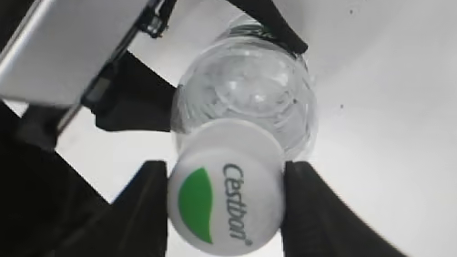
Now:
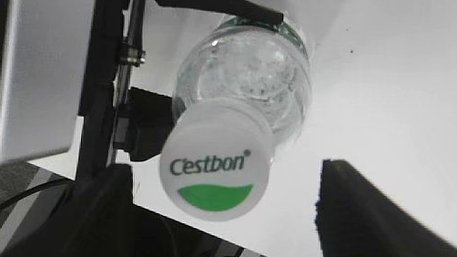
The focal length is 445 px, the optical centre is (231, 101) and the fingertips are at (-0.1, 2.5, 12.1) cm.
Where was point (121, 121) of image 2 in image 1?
[102, 81]
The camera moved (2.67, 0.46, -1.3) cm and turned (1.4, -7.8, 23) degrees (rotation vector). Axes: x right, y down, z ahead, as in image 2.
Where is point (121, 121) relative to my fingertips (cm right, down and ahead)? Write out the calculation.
In image 1: (102, 81)
Lens distortion: small
Without the rotation = (102, 81) rotated by (-1.4, 7.8, -23) degrees = (168, 131)
Shift in x = 168 − 121 = 47 px
Pixels from centre = 168 − 231 = -63 px
Depth = (focal length × move right − pixels from centre × move ahead) / shift = (445 × 2.67 − (-63) × (-1.3)) / 47 = (1188.15 − 81.9) / 47 = 1106.25 / 47 = 23.5 cm
Right of the camera = (x − centre x) × depth / focal length = (121 − 231) × 23.5 / 445 = -5.8 cm
Down from the camera = (y − centre y) × depth / focal length = (121 − 101) × 23.5 / 445 = 1.1 cm
Offset = (right, down, depth) − fingertips = (-5.8, 1.1, 23.5) − (-0.1, 2.5, 12.1) = (-5.7, -1.4, 11.4) cm
Between the fingers? no
